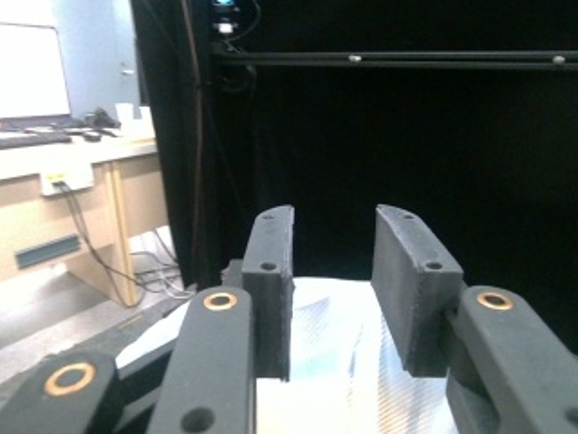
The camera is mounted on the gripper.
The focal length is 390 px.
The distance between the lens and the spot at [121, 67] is 15ft.
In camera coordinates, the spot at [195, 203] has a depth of 5ft.
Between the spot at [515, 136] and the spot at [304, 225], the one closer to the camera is the spot at [515, 136].
